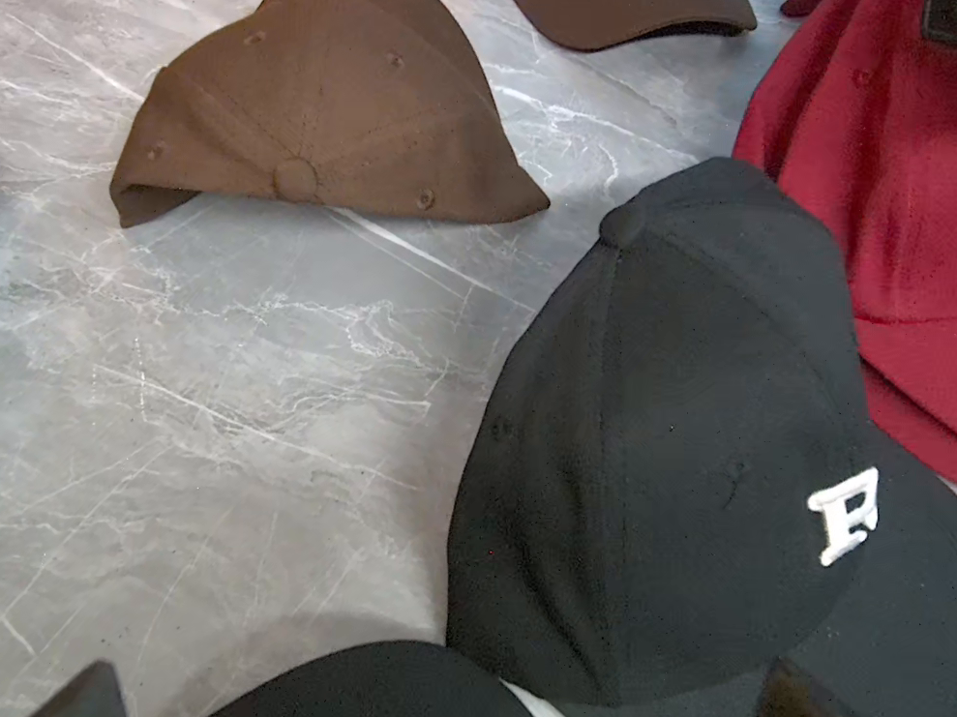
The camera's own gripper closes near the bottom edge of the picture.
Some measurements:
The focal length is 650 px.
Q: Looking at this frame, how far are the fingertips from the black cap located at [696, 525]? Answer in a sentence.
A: The black cap located at [696, 525] sits 123mm from the gripper's fingertips.
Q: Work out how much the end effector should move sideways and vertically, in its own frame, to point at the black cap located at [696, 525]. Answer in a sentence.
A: To line the gripper up with the black cap located at [696, 525] in its own frame, it should move 74mm right and 49mm down.
